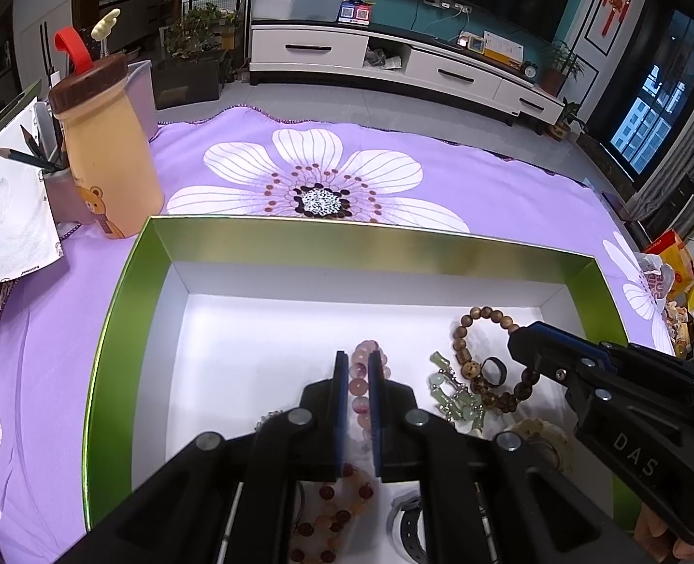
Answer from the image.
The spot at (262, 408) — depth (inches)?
~5.8 inches
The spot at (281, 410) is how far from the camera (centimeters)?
~14.9 centimeters
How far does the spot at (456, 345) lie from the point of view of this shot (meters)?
~0.182 meters
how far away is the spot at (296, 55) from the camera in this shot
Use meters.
~1.199 meters
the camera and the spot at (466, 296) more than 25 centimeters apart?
Nope
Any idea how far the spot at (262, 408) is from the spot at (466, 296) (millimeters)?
~146 millimeters
